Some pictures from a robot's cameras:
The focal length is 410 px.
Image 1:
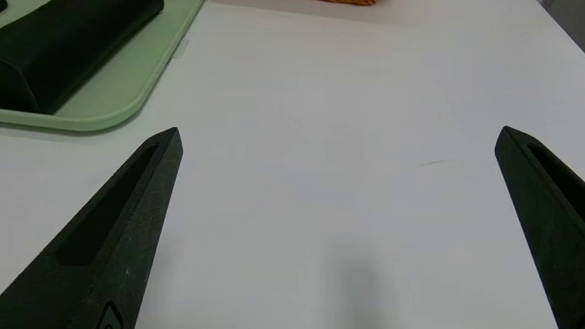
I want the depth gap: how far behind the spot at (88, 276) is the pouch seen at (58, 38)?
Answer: Subtracting the depth of the spot at (88, 276) from that of the pouch seen at (58, 38) gives 189 mm.
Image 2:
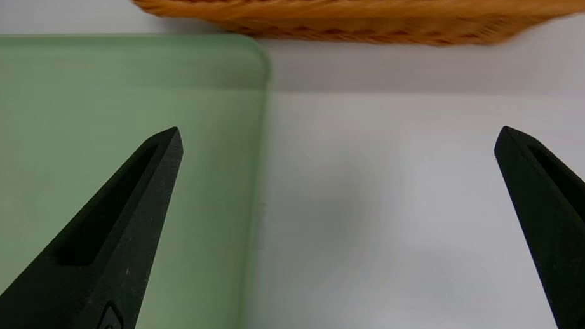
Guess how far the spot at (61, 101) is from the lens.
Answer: The depth of the spot at (61, 101) is 332 mm.
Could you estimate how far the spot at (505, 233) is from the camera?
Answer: The camera is separated from the spot at (505, 233) by 259 mm.
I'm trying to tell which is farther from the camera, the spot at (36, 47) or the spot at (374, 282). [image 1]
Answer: Measured from the camera, the farther of the spot at (36, 47) and the spot at (374, 282) is the spot at (36, 47).
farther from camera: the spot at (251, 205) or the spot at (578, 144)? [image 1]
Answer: Of the pair the spot at (251, 205) and the spot at (578, 144), the one farther out is the spot at (578, 144).
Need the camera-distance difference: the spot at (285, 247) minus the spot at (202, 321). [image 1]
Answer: The front-to-back separation from the spot at (202, 321) back to the spot at (285, 247) is 31 mm.
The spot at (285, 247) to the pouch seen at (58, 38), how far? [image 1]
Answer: The segment joining the spot at (285, 247) and the pouch seen at (58, 38) has a length of 195 mm.
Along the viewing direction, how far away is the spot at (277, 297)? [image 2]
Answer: Relative to the camera, the spot at (277, 297) sits at a depth of 268 mm.
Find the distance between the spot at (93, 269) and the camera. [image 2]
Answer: The spot at (93, 269) is at a depth of 72 mm.
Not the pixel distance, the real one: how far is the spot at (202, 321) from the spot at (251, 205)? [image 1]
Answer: As the crow flies, the spot at (202, 321) to the spot at (251, 205) is 69 mm.
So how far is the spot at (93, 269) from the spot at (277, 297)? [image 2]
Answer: The estimated distance from the spot at (277, 297) to the spot at (93, 269) is 208 mm.
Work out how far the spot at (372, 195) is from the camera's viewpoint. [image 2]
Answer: Relative to the camera, the spot at (372, 195) sits at a depth of 279 mm.
